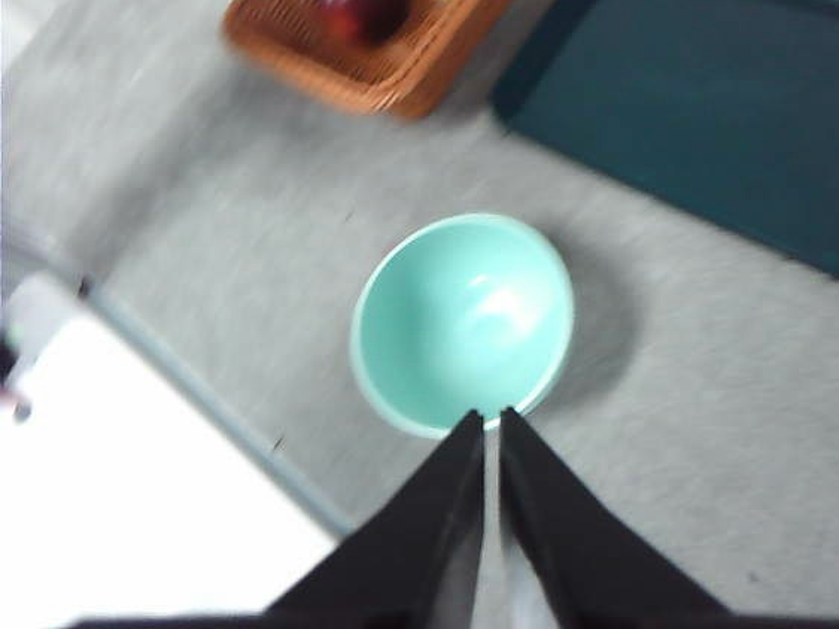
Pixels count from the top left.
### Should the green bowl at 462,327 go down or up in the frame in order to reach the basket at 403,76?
up

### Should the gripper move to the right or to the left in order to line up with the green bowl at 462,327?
left

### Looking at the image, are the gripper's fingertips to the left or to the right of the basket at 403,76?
right

